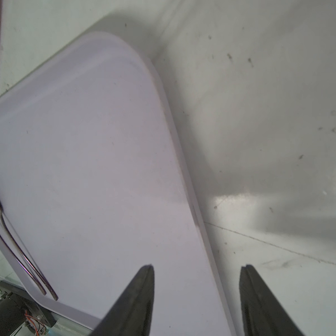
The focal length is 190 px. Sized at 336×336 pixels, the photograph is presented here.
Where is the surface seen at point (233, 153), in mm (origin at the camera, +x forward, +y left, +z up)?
(94, -35, 7)

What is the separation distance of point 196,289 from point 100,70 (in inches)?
6.19

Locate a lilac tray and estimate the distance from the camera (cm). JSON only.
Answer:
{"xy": [81, 131], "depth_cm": 14.6}

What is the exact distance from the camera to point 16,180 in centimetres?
23.2

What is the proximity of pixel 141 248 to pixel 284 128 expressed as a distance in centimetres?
13.7

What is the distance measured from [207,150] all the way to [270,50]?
0.05m

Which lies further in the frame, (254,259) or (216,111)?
(254,259)

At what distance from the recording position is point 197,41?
0.09 meters

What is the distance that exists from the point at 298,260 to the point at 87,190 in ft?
0.53

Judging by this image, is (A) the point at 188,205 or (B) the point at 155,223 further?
(B) the point at 155,223

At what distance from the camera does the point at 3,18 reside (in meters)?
0.15

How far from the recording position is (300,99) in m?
0.07

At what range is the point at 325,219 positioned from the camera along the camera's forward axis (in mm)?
81

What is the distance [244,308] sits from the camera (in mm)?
83

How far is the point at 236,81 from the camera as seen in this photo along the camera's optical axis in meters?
0.08

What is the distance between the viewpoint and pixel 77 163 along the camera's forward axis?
0.16 metres

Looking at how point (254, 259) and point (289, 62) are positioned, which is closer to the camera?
point (289, 62)

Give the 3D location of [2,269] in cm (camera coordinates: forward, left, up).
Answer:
(44.8, 33.0, -19.3)
